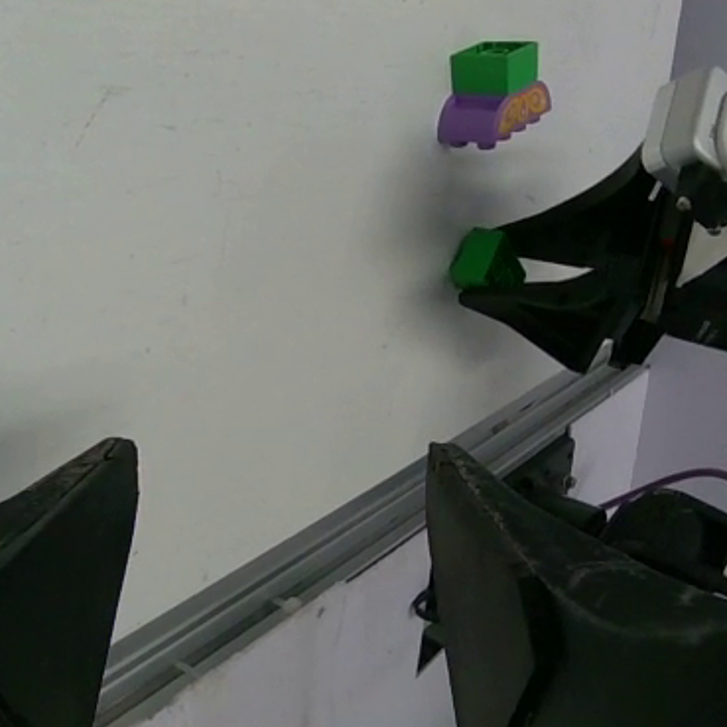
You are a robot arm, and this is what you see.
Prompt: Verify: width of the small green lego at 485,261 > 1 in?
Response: yes

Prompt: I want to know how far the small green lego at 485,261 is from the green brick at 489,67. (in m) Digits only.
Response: 0.100

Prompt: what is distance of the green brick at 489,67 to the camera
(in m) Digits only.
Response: 0.375

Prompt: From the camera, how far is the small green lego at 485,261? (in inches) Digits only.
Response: 16.6

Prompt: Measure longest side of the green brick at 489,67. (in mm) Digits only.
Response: 42

